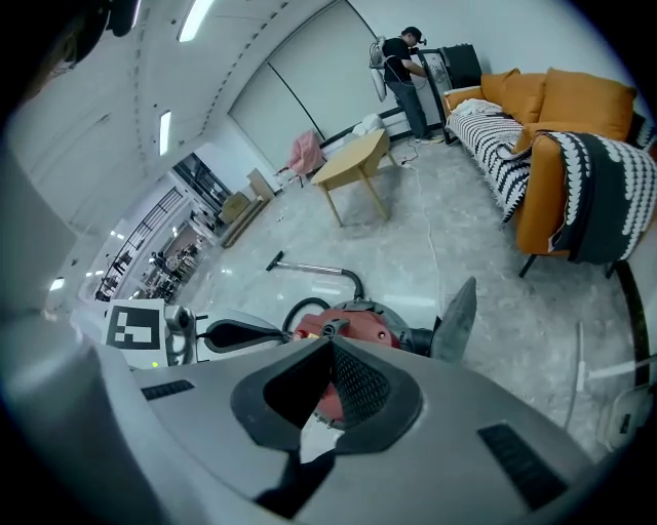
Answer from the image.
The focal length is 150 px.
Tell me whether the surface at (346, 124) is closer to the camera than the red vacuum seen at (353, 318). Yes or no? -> No
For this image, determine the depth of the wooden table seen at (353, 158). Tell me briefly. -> Its depth is about 0.91 metres.
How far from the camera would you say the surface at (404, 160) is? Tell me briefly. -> 1.45 metres, roughly.
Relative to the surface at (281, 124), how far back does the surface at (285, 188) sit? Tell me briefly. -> Looks like 1.08 metres.
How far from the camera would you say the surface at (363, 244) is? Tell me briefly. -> 1.04 metres.
